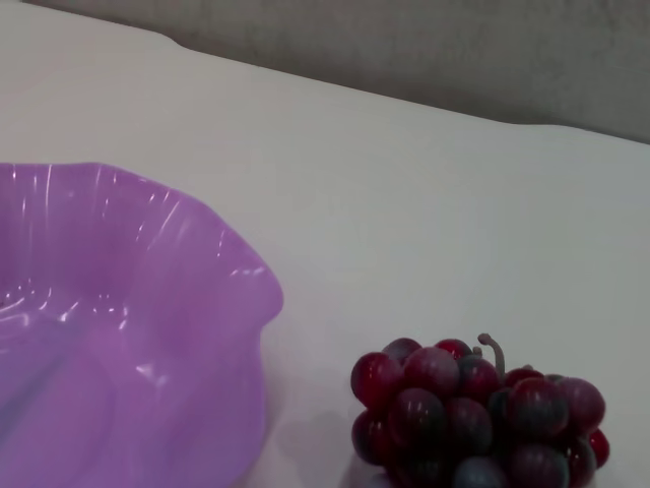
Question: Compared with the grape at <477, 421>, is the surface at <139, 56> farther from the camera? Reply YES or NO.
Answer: YES

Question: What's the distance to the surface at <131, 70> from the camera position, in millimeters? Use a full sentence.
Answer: The surface at <131, 70> has a depth from the camera of 566 millimeters.

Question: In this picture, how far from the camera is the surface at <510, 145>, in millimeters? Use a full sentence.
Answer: In camera coordinates, the surface at <510, 145> has a depth of 500 millimeters.

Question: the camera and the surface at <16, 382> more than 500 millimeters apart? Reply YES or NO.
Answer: NO

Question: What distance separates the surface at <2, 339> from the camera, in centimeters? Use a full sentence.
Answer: The range from the camera to the surface at <2, 339> is 27.4 centimeters.

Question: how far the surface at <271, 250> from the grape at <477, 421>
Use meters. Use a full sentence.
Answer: Taking depth into account, the surface at <271, 250> and the grape at <477, 421> are 0.183 meters apart.

